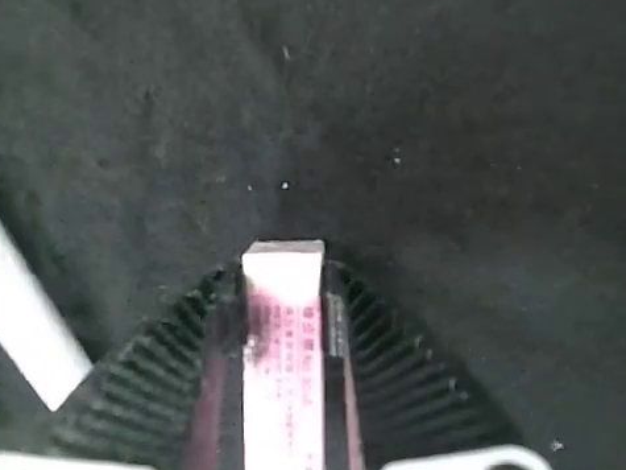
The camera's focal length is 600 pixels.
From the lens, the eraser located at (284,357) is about 13.0 centimetres away.
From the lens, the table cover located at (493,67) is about 10.9 centimetres away.
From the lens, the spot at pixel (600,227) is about 12.3 centimetres away.
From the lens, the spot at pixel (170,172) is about 12.3 centimetres away.
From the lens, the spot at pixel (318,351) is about 12.9 centimetres away.
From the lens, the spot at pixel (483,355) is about 14.1 centimetres away.
